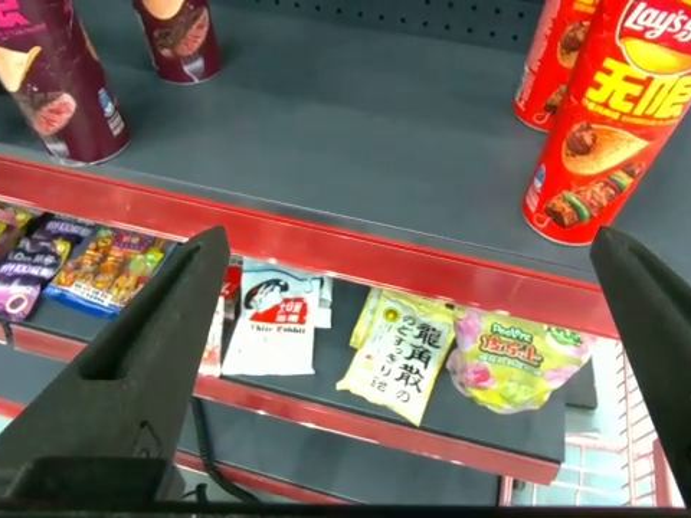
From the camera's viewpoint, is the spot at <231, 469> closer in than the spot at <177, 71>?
No.

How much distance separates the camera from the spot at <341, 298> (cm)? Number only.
79.8

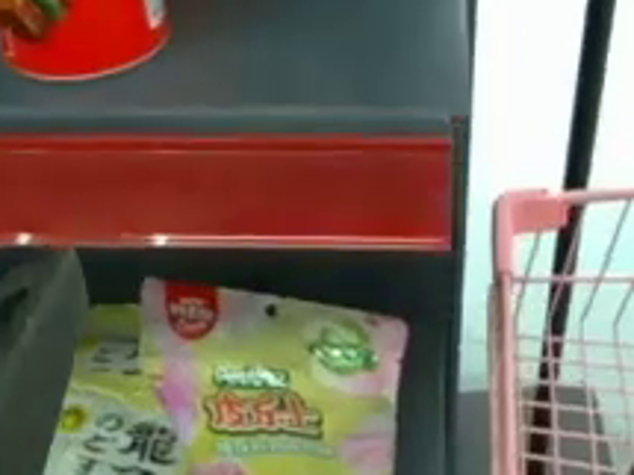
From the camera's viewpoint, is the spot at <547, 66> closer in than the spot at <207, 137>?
No.

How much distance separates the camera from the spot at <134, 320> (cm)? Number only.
82.8

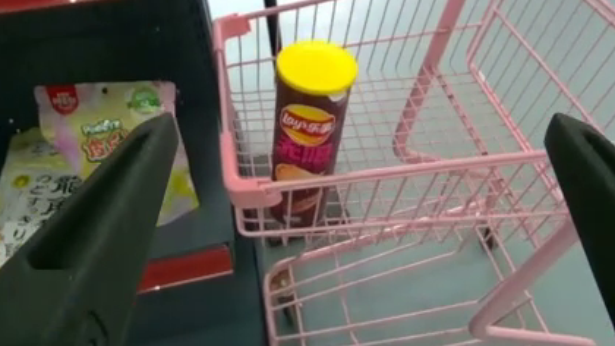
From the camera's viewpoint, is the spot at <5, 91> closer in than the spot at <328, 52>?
No.

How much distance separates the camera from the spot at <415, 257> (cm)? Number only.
116.9

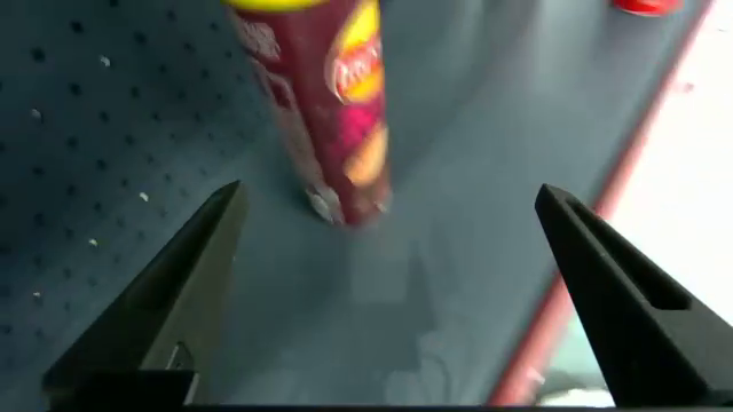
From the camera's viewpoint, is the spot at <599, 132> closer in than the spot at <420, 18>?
Yes.

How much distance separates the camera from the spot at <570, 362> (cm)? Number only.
26.4

